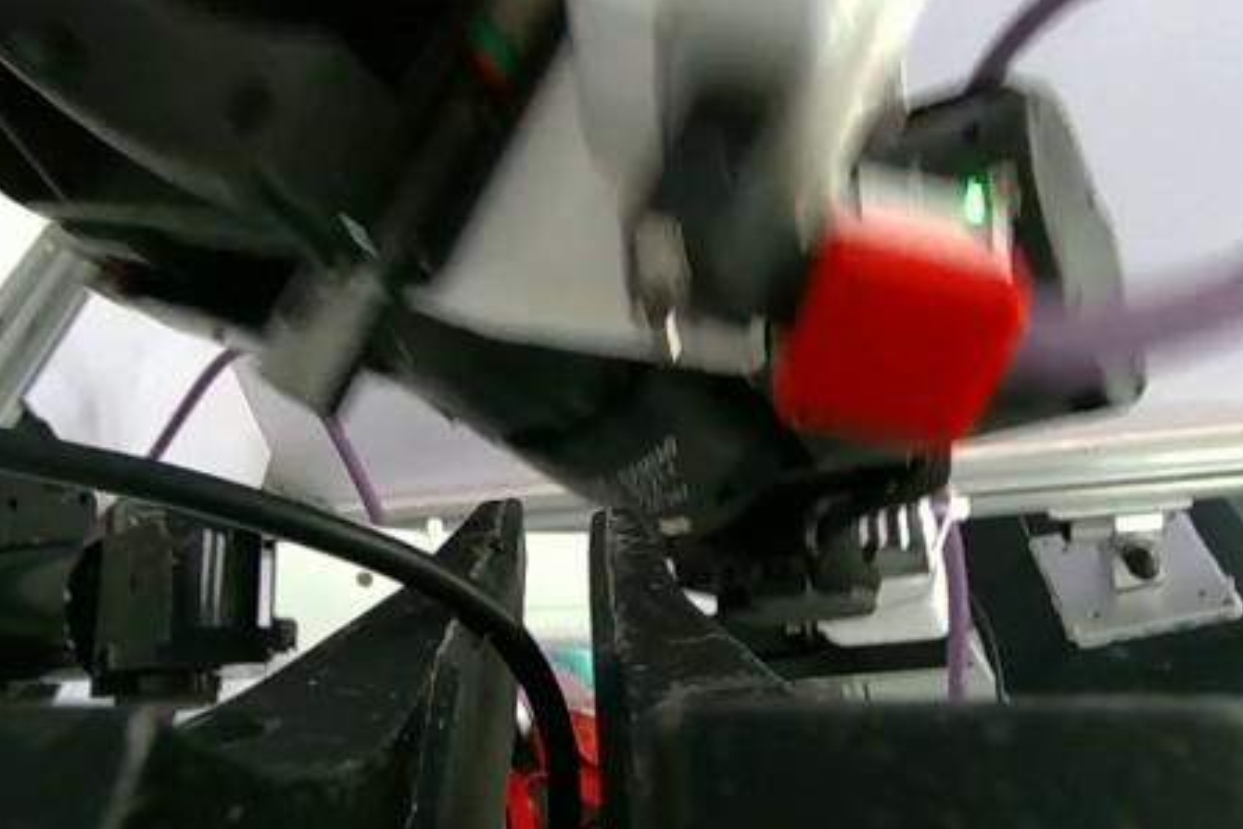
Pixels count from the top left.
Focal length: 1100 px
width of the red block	2 centimetres
